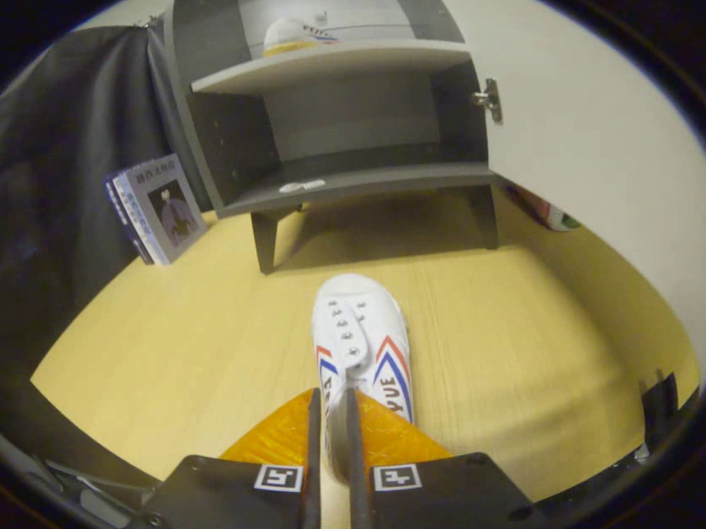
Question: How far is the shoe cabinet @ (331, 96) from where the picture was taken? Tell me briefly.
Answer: 45.0 centimetres or so.

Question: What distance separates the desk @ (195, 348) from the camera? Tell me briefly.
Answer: Close to 26.7 centimetres.

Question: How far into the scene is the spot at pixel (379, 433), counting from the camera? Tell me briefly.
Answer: 9.2 centimetres from the camera.

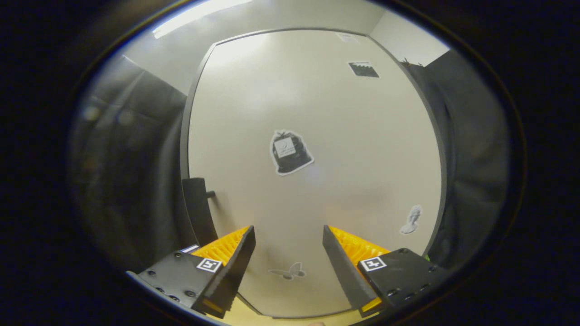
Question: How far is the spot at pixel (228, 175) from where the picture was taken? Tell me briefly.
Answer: 17.4 centimetres or so.

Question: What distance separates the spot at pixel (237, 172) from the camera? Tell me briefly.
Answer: Close to 17.2 centimetres.

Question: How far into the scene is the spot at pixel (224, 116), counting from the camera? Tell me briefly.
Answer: 18.2 centimetres from the camera.

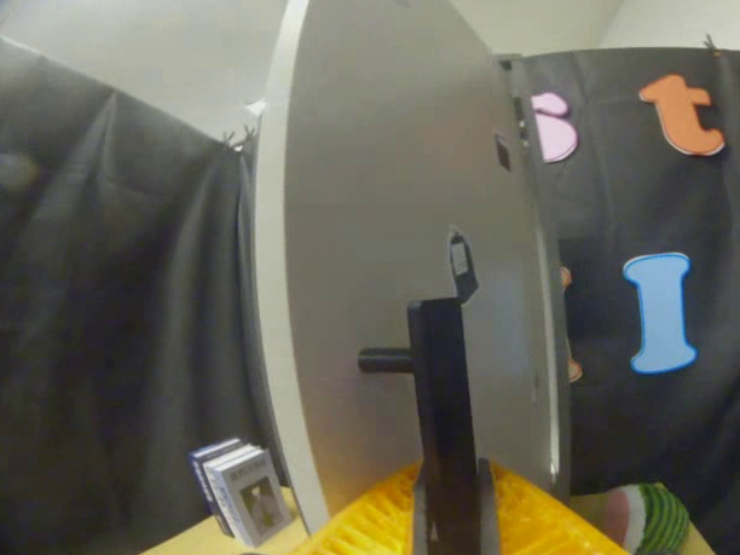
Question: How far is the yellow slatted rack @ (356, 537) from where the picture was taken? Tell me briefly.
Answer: 8.7 centimetres or so.

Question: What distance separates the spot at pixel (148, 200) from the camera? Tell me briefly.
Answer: Close to 88.2 centimetres.

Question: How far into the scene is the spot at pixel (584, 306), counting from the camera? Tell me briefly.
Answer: 80.6 centimetres from the camera.

